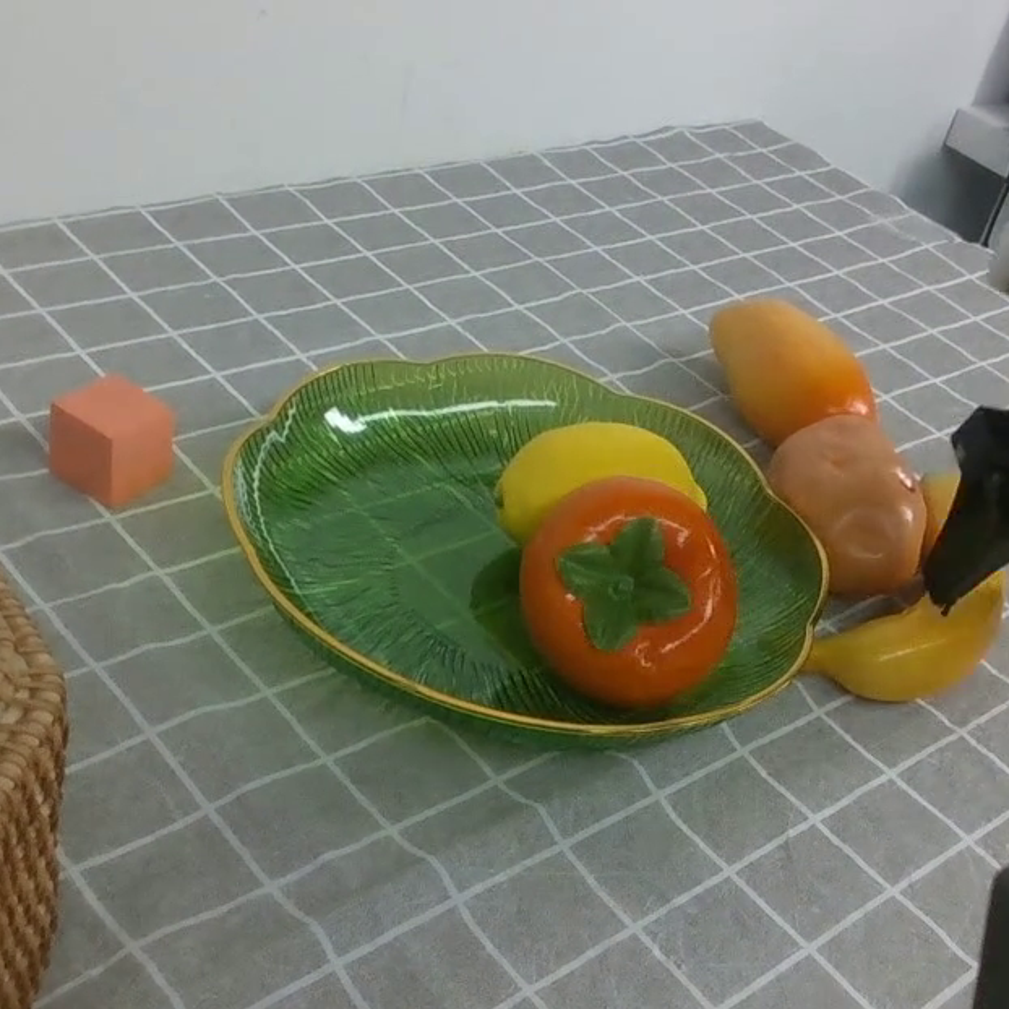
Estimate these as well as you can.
Which of the banana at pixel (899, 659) or the potato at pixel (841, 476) would a wiper moving downward from the image's top border reach sooner? the potato
Which half of the photo should I crop off to keep the potato, right or left? left
Which half of the picture would contain the banana, left or right, after a flip that keeps the left and right edges where they are? right
